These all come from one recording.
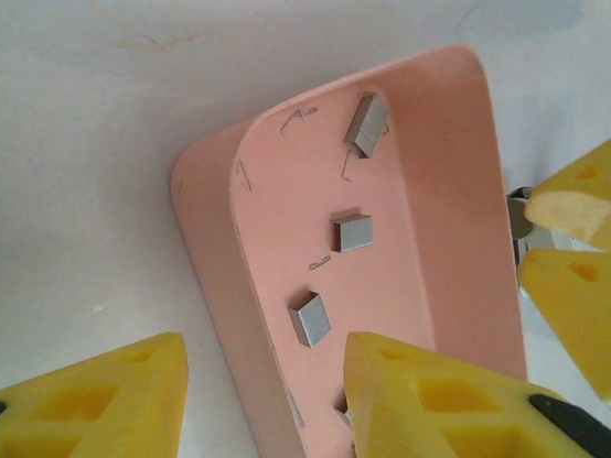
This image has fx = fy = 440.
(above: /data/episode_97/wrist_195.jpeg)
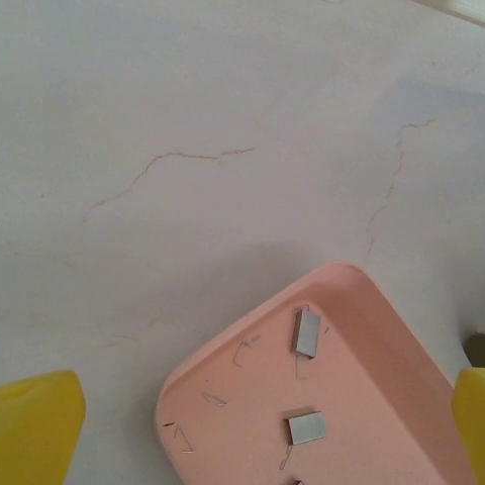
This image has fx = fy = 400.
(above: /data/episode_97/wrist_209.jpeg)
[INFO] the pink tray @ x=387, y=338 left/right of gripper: Right.
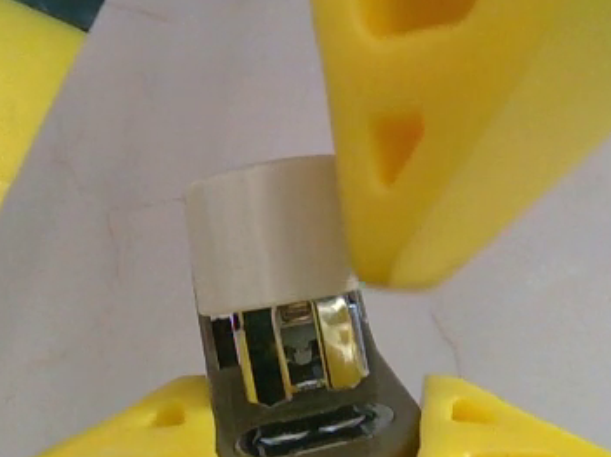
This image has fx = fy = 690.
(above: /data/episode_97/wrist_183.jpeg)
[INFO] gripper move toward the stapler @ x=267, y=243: Left 6 mm; up 33 mm; back 6 mm.
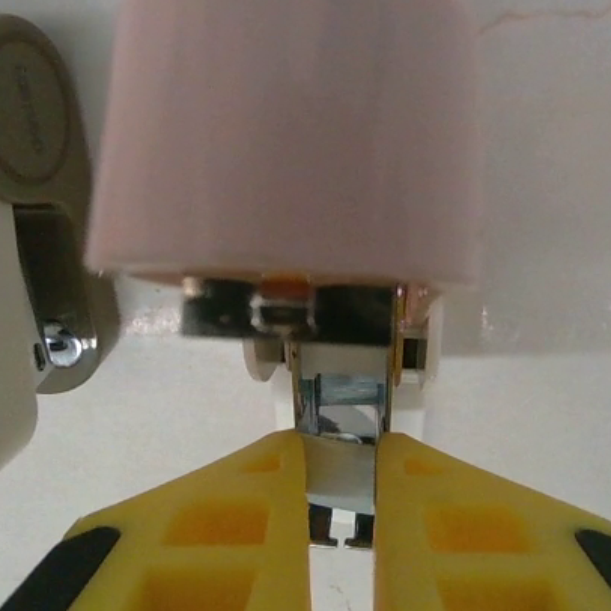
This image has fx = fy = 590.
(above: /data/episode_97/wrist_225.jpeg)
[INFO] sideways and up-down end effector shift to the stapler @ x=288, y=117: Left 6 mm; up 59 mm.
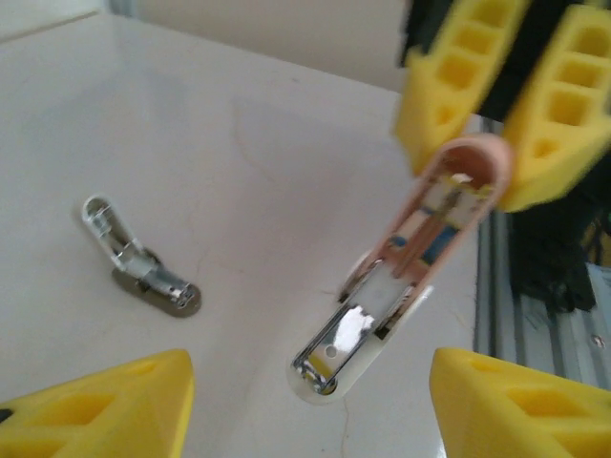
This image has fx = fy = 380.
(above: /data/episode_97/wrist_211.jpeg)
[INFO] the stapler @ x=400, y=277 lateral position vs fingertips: Right 32 mm.
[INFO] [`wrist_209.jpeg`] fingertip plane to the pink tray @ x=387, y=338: 104 mm.
